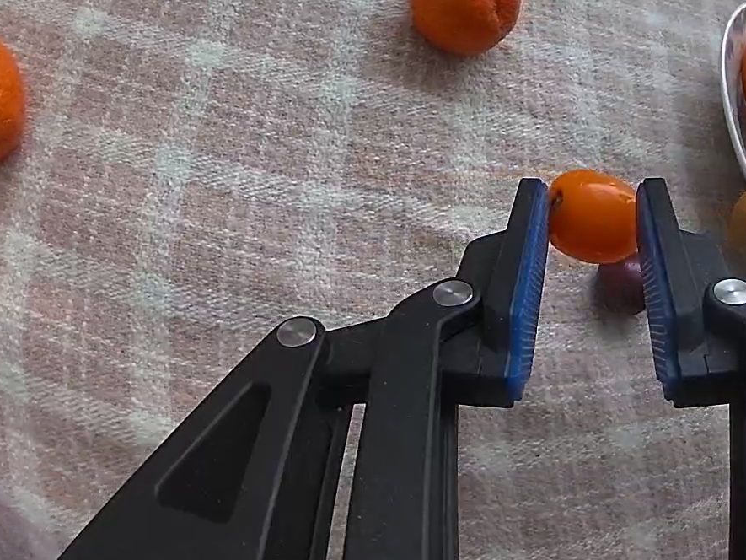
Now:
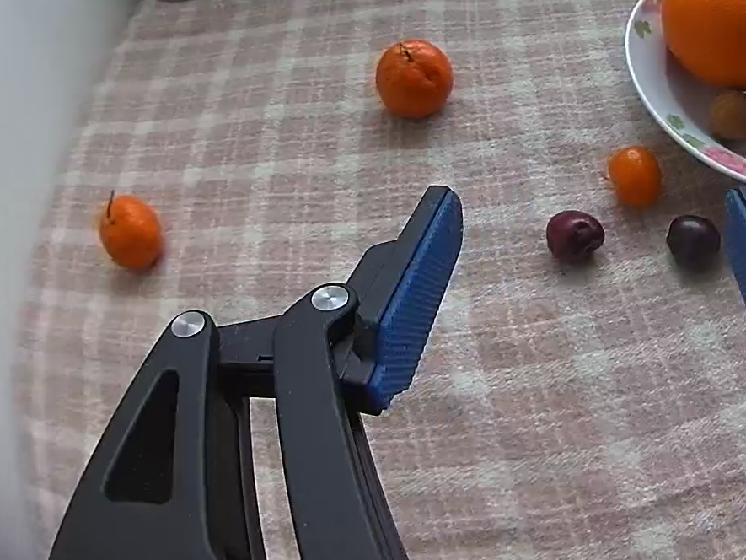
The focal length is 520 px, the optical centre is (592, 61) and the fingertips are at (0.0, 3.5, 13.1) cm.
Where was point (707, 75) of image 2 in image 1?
out of view
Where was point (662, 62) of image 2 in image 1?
[737, 95]
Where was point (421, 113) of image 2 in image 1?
[460, 50]
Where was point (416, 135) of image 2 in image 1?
[443, 77]
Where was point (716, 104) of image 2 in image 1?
out of view
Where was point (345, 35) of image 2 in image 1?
out of view
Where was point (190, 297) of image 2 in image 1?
[59, 247]
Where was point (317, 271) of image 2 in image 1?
[274, 258]
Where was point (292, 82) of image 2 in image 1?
out of view
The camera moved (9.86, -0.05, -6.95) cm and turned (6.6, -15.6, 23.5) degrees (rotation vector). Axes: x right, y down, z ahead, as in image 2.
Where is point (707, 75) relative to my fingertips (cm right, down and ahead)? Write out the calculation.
Same point in image 1: out of view, so can't triangulate
Estimated depth ~ 26.7 cm
Right of the camera = (x - centre x) * depth / focal length = (707 - 592) * 26.7 / 520 = 5.9 cm
Down from the camera = (y - centre y) * depth / focal length = (75 - 61) * 26.7 / 520 = 0.7 cm
Offset = (right, down, depth) - fingertips = (5.9, 0.7, 26.7) - (0.0, 3.5, 13.1) = (5.9, -2.8, 13.6) cm
Between the fingers? no
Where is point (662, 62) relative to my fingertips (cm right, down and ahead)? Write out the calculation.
Same point in image 1: (737, 95)
Lens distortion: small
Without the rotation = (737, 95) rotated by (-6.6, 15.6, -23.5) degrees = (920, 62)
Disparity in x = 920 - 662 = 258 px
Pixels from centre = 920 - 592 = 328 px
Depth = (focal length * move right - pixels from centre * move ahead) / disparity = (520 * 9.86 - 328 * (-6.95)) / 258 = (5127.2 - (-2279.6)) / 258 = 7406.8 / 258 = 28.7 cm
Right of the camera = (x - centre x) * depth / focal length = (662 - 592) * 28.7 / 520 = 3.9 cm
Down from the camera = (y - centre y) * depth / focal length = (62 - 61) * 28.7 / 520 = 0.1 cm
Offset = (right, down, depth) - fingertips = (3.9, 0.1, 28.7) - (0.0, 3.5, 13.1) = (3.9, -3.4, 15.6) cm
Between the fingers? no
